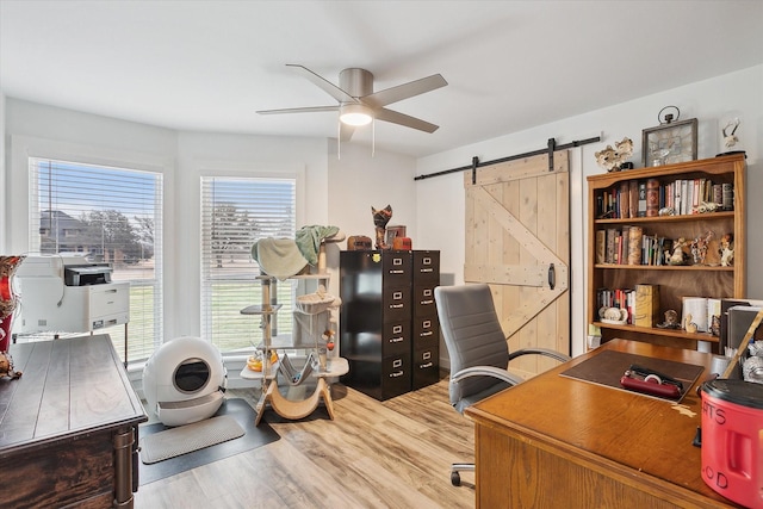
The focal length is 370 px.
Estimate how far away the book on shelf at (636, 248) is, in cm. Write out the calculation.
Opposite edges: (636, 226), (634, 265)
Actual size ≈ 28.6 cm
Size in the image = √((636 - 634)² + (265 - 226)²) = 39 px
Distance = focal length · actual size / size in the image = 370 · 28.6 / 39 = 271.3 cm
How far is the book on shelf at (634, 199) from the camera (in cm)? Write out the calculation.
Opposite edges: (633, 180), (633, 217)
Actual size ≈ 27.4 cm
Size in the image = 217 - 180 = 37 px
Distance = focal length · actual size / size in the image = 370 · 27.4 / 37 = 274.0 cm
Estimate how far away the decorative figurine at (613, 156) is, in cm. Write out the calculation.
Opposite edges: (596, 163), (633, 146)
Actual size ≈ 30.5 cm
Size in the image = √((633 - 596)² + (163 - 146)²) = 41 px
Distance = focal length · actual size / size in the image = 370 · 30.5 / 41 = 275.2 cm
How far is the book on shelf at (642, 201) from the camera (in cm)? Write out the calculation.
Opposite edges: (643, 182), (641, 217)
Actual size ≈ 24.8 cm
Size in the image = √((643 - 641)² + (217 - 182)²) = 35 px
Distance = focal length · actual size / size in the image = 370 · 24.8 / 35 = 262.2 cm
